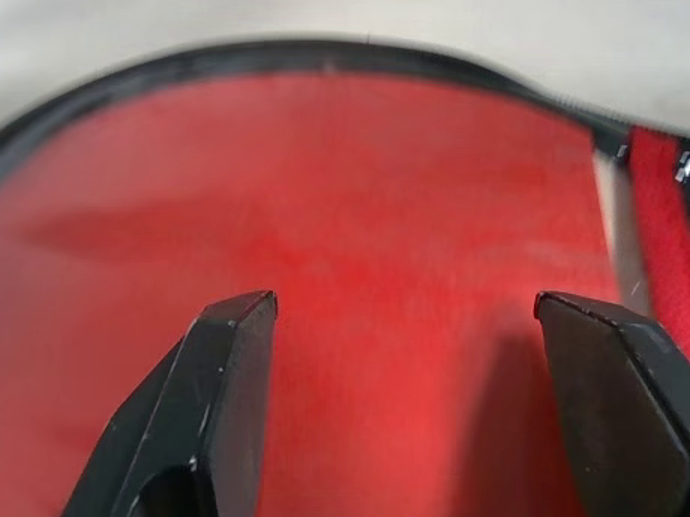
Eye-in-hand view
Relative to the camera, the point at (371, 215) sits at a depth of 132 mm.
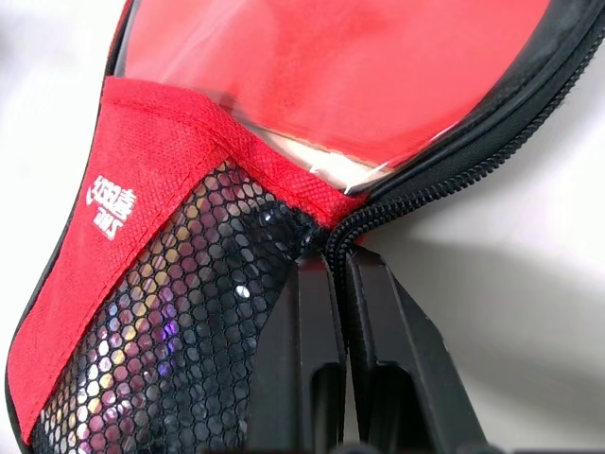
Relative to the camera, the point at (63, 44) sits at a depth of 201 mm.
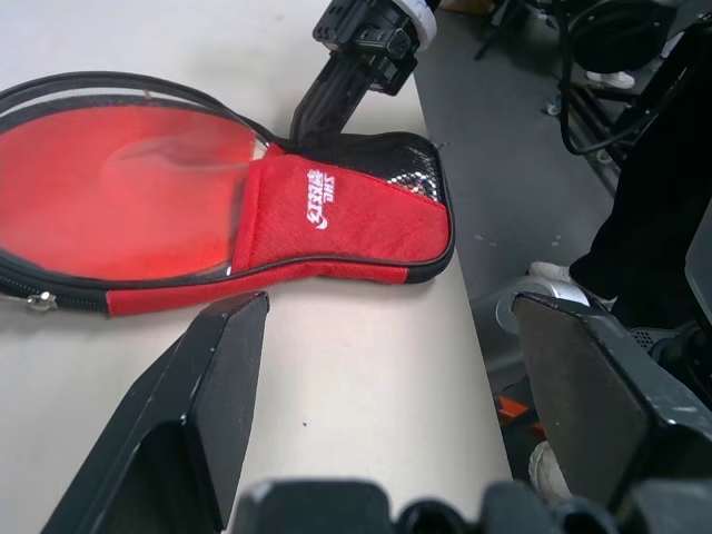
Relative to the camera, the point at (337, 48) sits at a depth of 263 mm.
